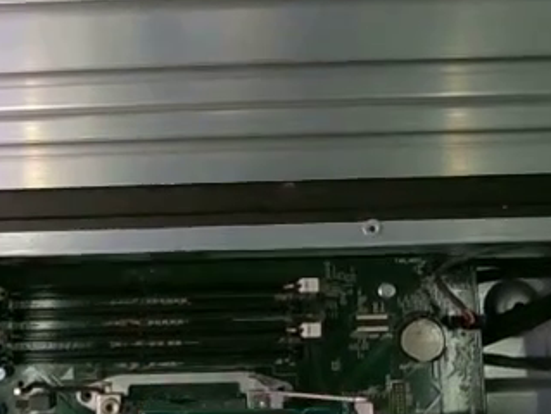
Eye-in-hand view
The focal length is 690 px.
<question>how far away is the surface at (187, 66) from the camera in this shot
Use millimetres.</question>
<answer>368 mm</answer>
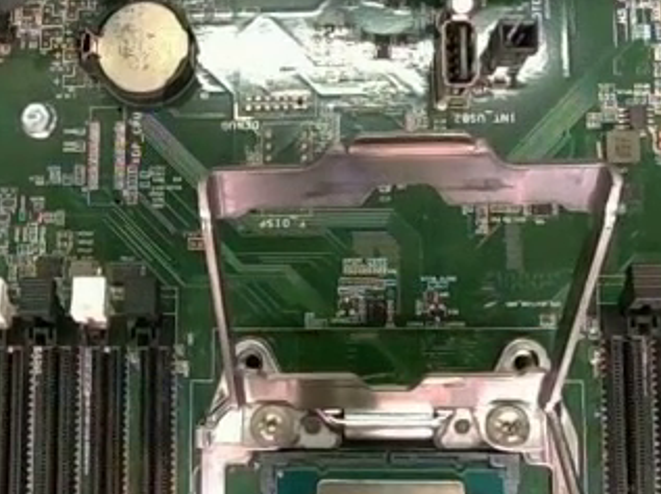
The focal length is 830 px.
<question>how far away is the surface at (78, 105) from the camera in this shot
Use millimetres.</question>
<answer>177 mm</answer>
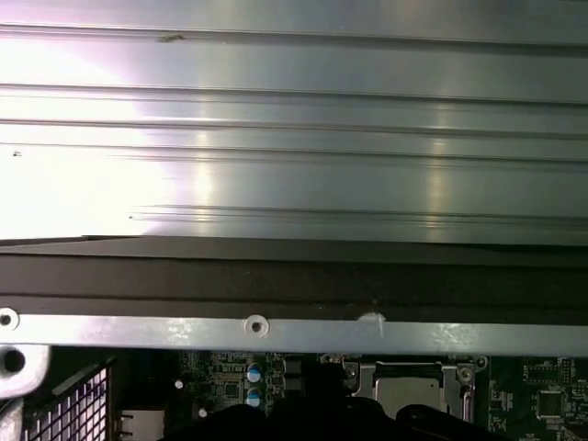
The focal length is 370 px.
<question>how far away is the surface at (400, 107) from the camera in this shot
Use millimetres.</question>
<answer>232 mm</answer>
